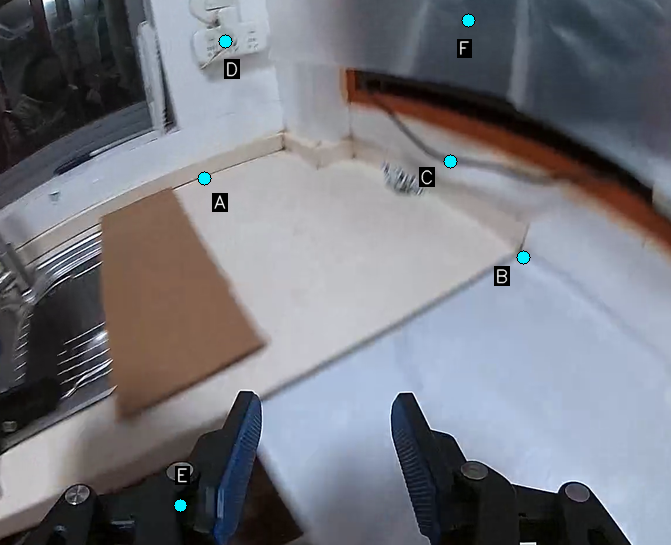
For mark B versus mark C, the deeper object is mark C.
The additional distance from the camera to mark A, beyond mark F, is 38.9 centimetres.
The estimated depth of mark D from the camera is 58.3 centimetres.
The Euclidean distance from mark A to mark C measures 47.1 centimetres.
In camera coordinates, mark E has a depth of 6.1 centimetres.
